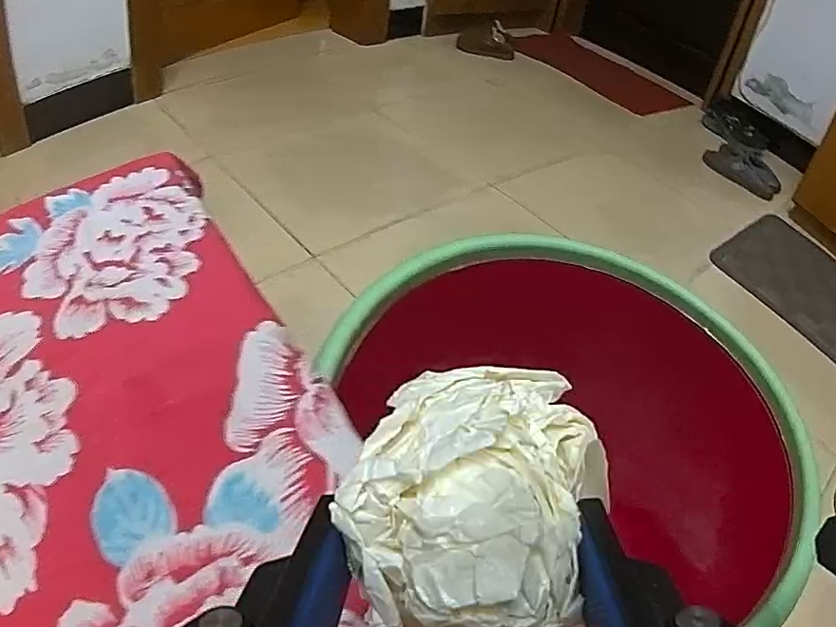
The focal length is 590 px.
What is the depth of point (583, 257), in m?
0.323
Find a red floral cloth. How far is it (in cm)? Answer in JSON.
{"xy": [88, 425], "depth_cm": 19.4}
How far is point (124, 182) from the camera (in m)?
0.298
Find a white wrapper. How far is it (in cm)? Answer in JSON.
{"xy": [458, 520], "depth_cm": 9.2}
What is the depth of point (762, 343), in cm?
118.2
